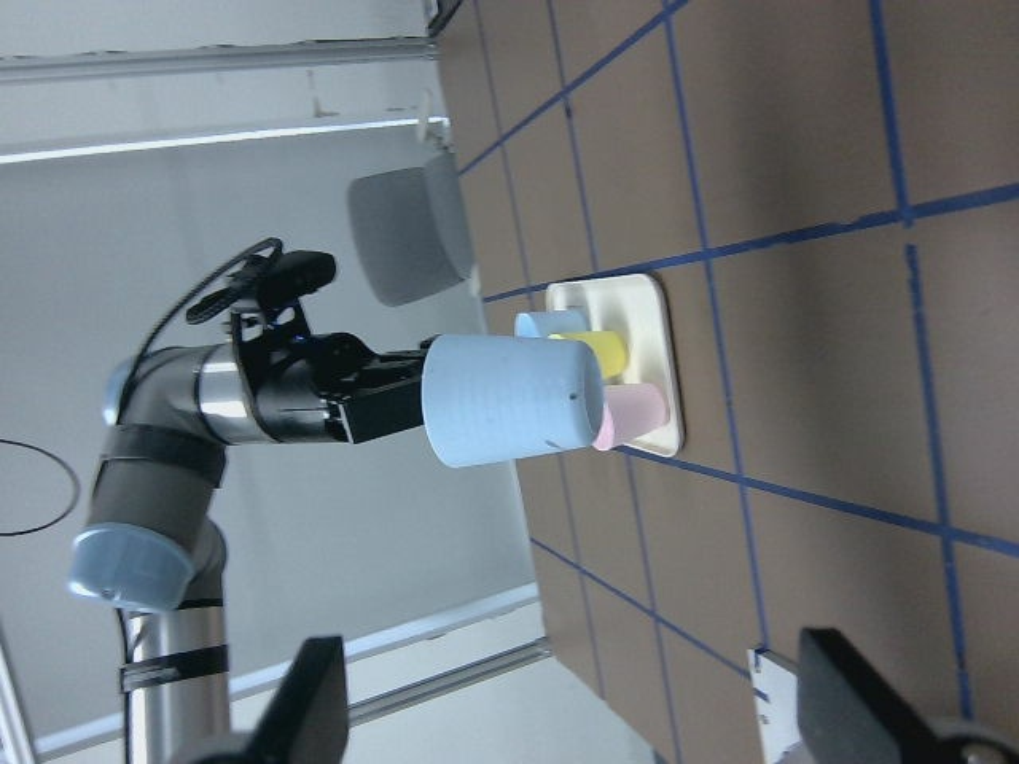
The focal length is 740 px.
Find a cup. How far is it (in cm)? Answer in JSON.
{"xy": [634, 406], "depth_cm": 87.0}
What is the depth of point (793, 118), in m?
0.604
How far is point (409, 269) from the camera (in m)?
2.161
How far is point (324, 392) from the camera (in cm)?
45.5
